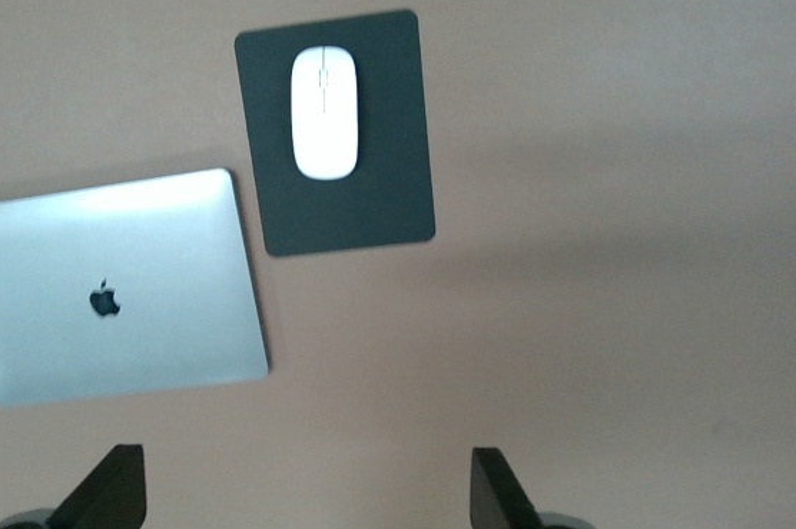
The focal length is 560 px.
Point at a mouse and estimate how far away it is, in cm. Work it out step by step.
Pixel: (327, 113)
Edges: (324, 46), (324, 179)
Apparent span = 179 − 46 = 133 px
True span ≈ 11.5 cm
Depth = focal length × true span / apparent span = 560 × 11.5 / 133 = 48.4 cm
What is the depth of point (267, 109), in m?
0.509
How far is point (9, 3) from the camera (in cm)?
49.7
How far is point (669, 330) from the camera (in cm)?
54.3
